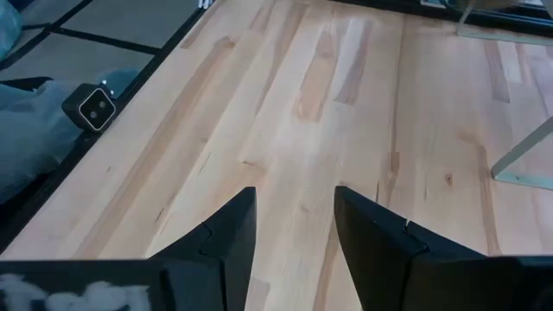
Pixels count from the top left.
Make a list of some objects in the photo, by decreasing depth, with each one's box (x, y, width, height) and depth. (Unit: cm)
1. metal bracket: [456, 3, 97, 43], 51.6 cm
2. black camera: [62, 83, 55, 49], 34.7 cm
3. metal bracket: [491, 117, 62, 73], 33.5 cm

